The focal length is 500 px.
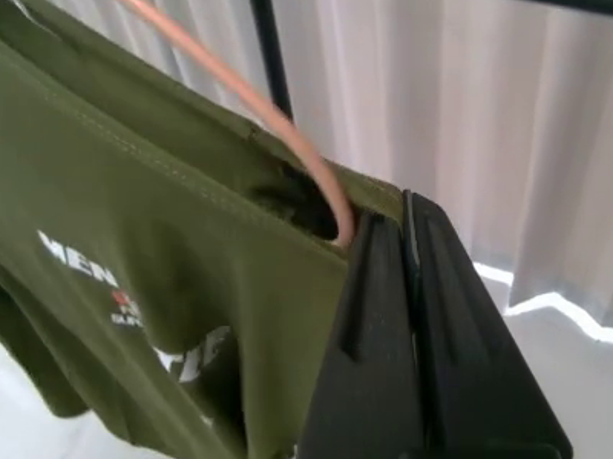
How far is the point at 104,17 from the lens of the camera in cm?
186.3

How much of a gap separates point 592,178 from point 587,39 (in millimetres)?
327

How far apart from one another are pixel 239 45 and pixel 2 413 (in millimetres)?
1223

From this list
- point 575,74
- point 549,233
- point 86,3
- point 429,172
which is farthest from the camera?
point 86,3

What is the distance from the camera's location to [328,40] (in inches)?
53.49

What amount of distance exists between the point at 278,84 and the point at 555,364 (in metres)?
1.087

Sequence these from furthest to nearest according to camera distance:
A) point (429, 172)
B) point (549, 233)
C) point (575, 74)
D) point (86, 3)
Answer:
point (86, 3)
point (429, 172)
point (549, 233)
point (575, 74)

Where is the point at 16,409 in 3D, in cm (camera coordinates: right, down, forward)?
(-76.4, 47.7, 138.8)

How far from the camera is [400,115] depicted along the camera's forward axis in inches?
50.48

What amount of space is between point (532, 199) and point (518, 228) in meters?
0.120

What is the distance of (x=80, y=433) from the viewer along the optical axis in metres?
1.312

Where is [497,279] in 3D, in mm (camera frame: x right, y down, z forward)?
(566, 147, 1411)

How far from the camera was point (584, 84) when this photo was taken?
916 mm

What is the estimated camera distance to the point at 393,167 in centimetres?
139.3

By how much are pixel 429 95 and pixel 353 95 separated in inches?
10.43

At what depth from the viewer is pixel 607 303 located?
1.179 meters

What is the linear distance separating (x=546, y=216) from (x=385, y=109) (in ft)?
1.607

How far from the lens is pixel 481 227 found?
135.9 cm

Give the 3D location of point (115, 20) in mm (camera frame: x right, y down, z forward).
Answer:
(-680, -753, 1829)

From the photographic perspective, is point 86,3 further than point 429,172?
Yes

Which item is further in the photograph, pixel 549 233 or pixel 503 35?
pixel 549 233

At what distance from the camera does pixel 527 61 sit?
991mm
